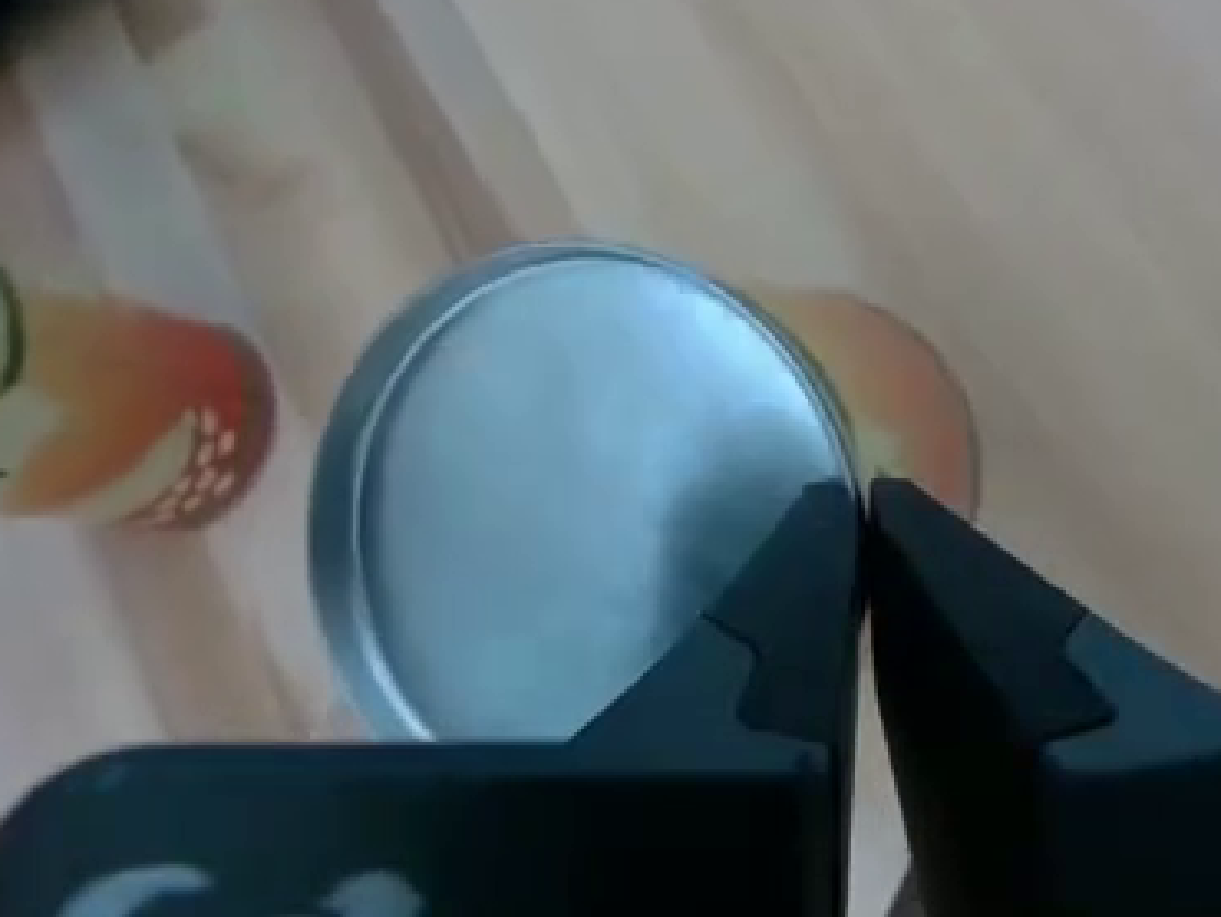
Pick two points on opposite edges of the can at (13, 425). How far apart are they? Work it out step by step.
Actual span ≈ 5.7 cm
Endpoints: (7, 513), (25, 286)
Span in the image = √((25 - 7)² + (513 - 286)²) = 228 px
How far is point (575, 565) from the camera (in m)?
0.123
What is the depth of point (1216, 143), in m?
0.234
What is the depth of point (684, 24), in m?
0.274
